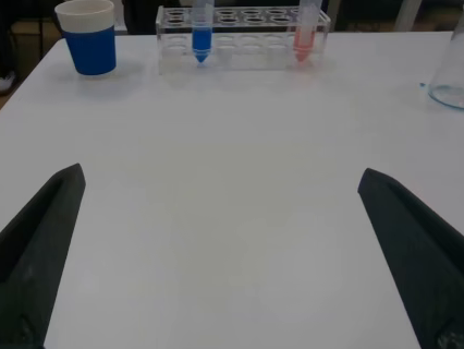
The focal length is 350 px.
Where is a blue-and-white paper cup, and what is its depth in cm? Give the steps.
Location: (86, 28)
Edges: (64, 38), (113, 36)
Span in the image = sqrt((113 - 64)^2 + (38 - 36)^2) = 49 px
Actual span ≈ 6.4 cm
Depth = focal length * actual span / span in the image = 350 * 6.4 / 49 = 45.7 cm
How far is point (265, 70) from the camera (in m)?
0.523
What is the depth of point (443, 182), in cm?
33.3
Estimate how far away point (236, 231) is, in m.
0.292
